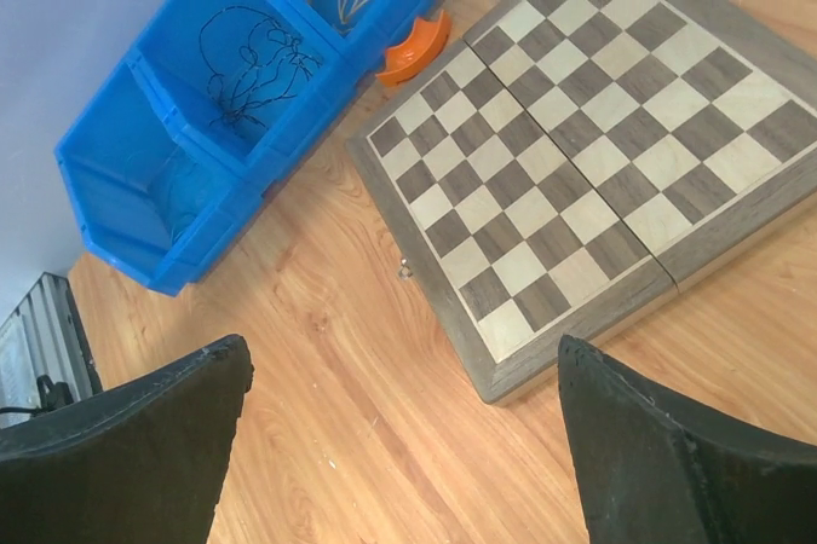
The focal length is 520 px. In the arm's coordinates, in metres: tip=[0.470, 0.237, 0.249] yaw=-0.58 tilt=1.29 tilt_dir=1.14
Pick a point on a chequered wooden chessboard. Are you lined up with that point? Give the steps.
Chequered wooden chessboard: pixel (607, 138)
Spot straight below the gripper: (573, 429)
Error right in the picture ≈ 0.051 m
Error up in the picture ≈ 0.190 m
Picture right, in the arm's axes = (cos(yaw), sin(yaw)) = (cos(-0.58), sin(-0.58)) = (0.836, -0.548)
Picture up, in the arm's axes = (-sin(yaw), cos(yaw)) = (0.548, 0.836)
Move = error right × picture right + error up × picture up = 0.051 × (0.836, -0.548) + 0.190 × (0.548, 0.836) = (0.147, 0.131) m
Target = tip + move = (0.470, 0.237) + (0.147, 0.131) = (0.617, 0.368) m
Distance to move = √(0.147² + 0.131²) = 0.197 m
Lined up (within 0.02 m)? 0.197 ≥ 0.02, so no
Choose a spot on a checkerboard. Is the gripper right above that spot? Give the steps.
Checkerboard: pixel (531, 242)
Spot straight below the gripper: (573, 429)
Error right in the picture ≈ -0.009 m
Error up in the picture ≈ 0.125 m
Picture right, in the arm's axes = (cos(yaw), sin(yaw)) = (cos(-0.58), sin(-0.58)) = (0.836, -0.548)
Picture up, in the arm's axes = (-sin(yaw), cos(yaw)) = (0.548, 0.836)
Move = error right × picture right + error up × picture up = -0.009 × (0.836, -0.548) + 0.125 × (0.548, 0.836) = (0.061, 0.109) m
Target = tip + move = (0.470, 0.237) + (0.061, 0.109) = (0.531, 0.346) m
Distance to move = √(0.061² + 0.109²) = 0.125 m
Lined up (within 0.02 m)? 0.125 ≥ 0.02, so no
